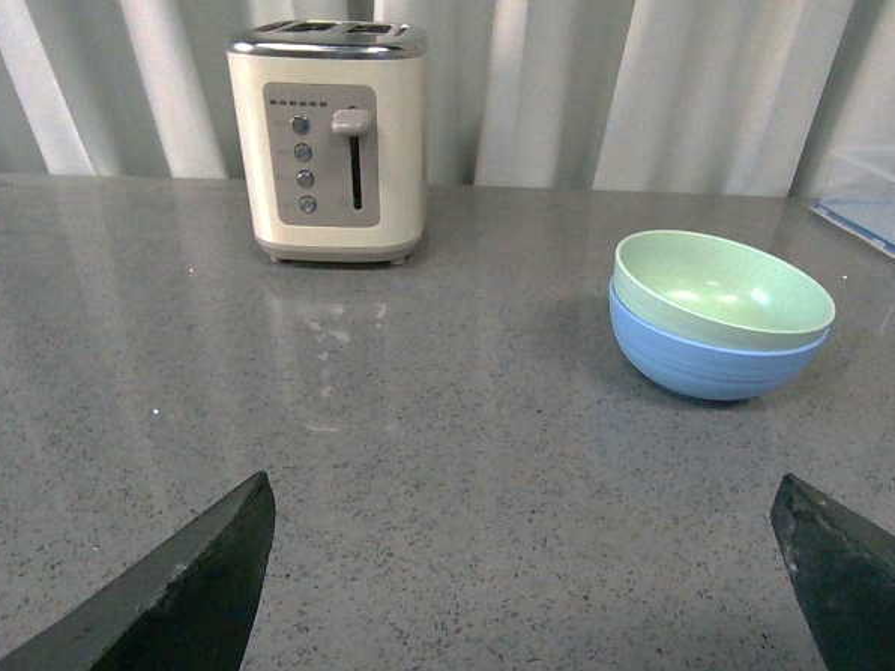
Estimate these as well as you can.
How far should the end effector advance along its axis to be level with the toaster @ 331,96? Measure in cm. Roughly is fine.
roughly 41 centimeters

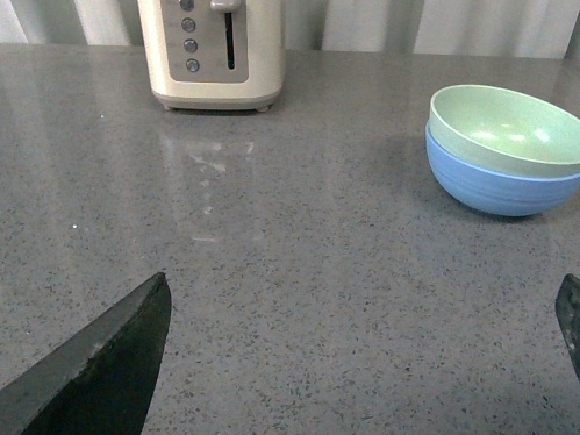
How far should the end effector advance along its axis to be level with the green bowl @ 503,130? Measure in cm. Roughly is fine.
roughly 34 centimeters

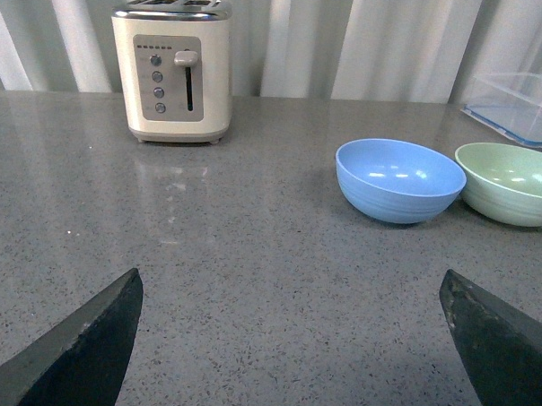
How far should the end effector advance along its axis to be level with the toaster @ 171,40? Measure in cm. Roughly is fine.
roughly 41 centimeters

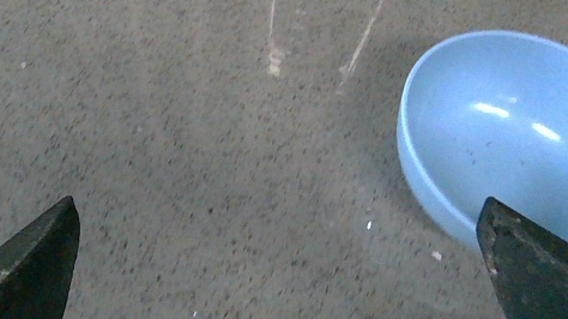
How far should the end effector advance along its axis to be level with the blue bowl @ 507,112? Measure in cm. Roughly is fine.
roughly 18 centimeters

